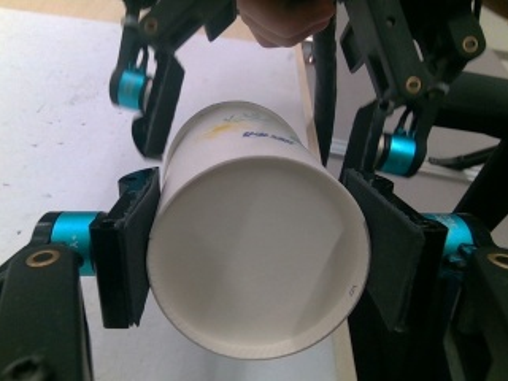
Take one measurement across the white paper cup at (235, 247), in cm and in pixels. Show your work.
True size ~ 5.0 cm
Opposite edges: (164, 311), (323, 170)
Apparent size = sqrt((323 - 164)**2 + (311 - 170)**2) = 213 px
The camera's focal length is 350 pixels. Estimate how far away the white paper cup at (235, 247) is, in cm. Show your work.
Depth = focal length * true size / apparent size = 350 * 5.0 / 213 = 8.2 cm
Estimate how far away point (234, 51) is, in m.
0.402
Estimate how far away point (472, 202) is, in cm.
41.4
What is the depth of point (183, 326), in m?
0.084
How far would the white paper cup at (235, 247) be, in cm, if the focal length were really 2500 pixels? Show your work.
Depth = focal length * true size / apparent size = 2500 * 5.0 / 213 = 58.7 cm
